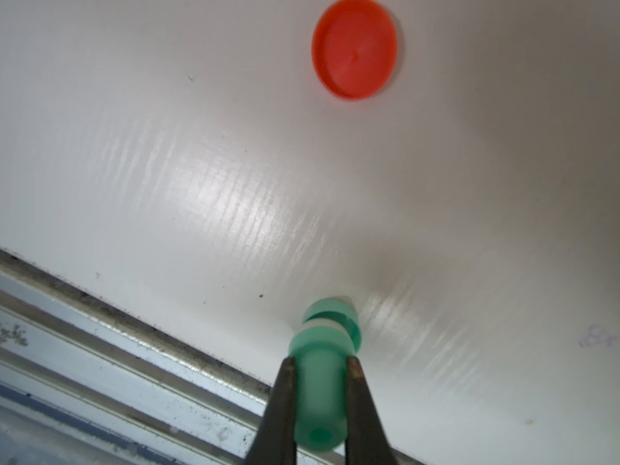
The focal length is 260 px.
How do the spot at pixel column 269, row 245 and the green stamp at column 318, row 386 compare, which is closer to the camera? Use a full sentence. -> When the spot at pixel column 269, row 245 and the green stamp at column 318, row 386 are compared by distance to the camera, the closer is the green stamp at column 318, row 386.
Tell me: the spot at pixel column 563, row 56 or the spot at pixel column 116, row 289, which is nearer the camera? Use a full sentence. -> Looking at the spot at pixel column 563, row 56 and the spot at pixel column 116, row 289, what sits nearer the lens is the spot at pixel column 563, row 56.
Looking at this photo, what's the depth of the counter at column 224, row 161? Roughly is fine. Use a full sentence. -> The counter at column 224, row 161 appears at a camera distance of 10 cm.
Please compute the straight-line distance between the spot at pixel column 543, row 442 and the green stamp at column 318, row 386. Roughly is fine. Use a full sentence. -> The direct distance between the spot at pixel column 543, row 442 and the green stamp at column 318, row 386 works out to 14 cm.
How much deeper does the spot at pixel column 14, row 429 sit in the image than the spot at pixel column 127, row 288? Roughly is fine. Use a full sentence. -> The difference in camera distance, the spot at pixel column 14, row 429 minus the spot at pixel column 127, row 288, is 3 cm.
dist the counter at column 224, row 161 to the spot at pixel column 432, row 37? Roughly is fine. Use a full sentence. -> Going straight from the counter at column 224, row 161 to the spot at pixel column 432, row 37 covers 8 cm.
What's the depth to the spot at pixel column 543, row 442? Roughly is fine. Use a full sentence. -> From the viewpoint of this photo, the spot at pixel column 543, row 442 is 13 cm away.
